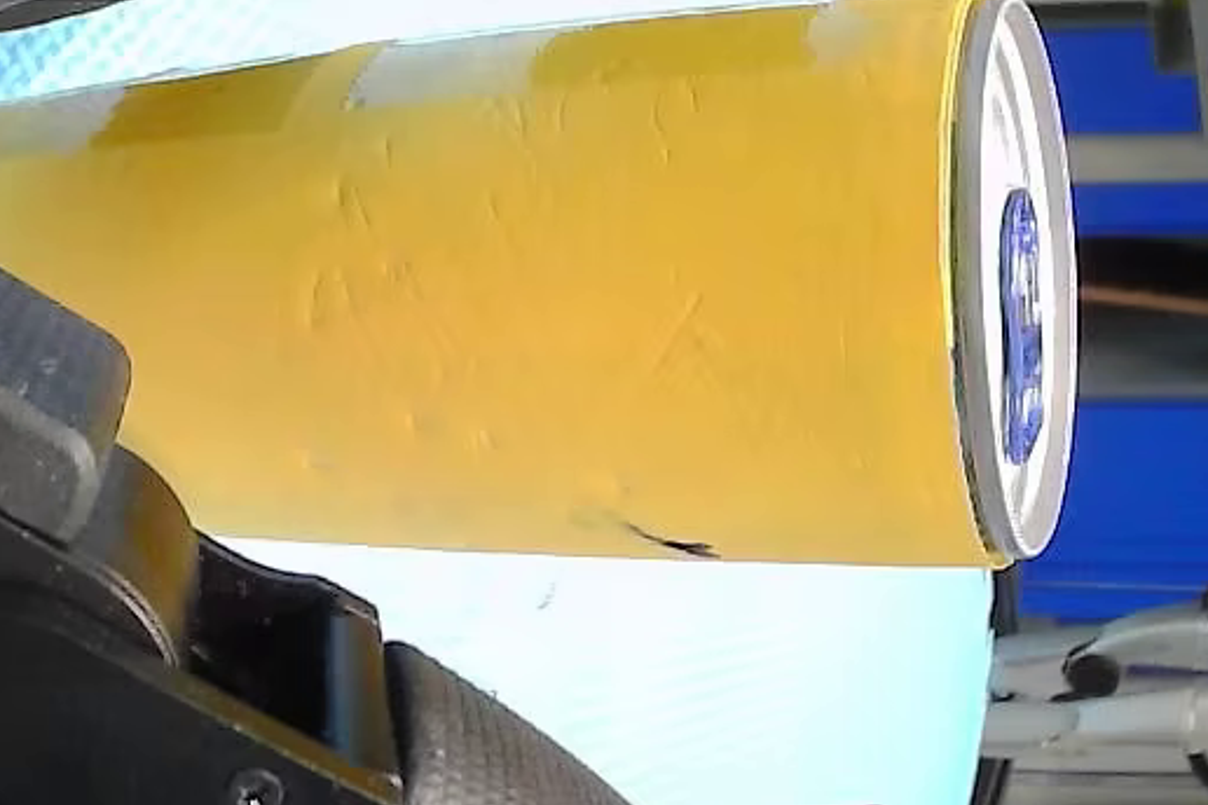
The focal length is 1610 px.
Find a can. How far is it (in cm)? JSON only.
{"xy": [687, 286], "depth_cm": 11.8}
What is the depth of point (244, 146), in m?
0.141
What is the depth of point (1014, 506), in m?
0.123
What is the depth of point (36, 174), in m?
0.153
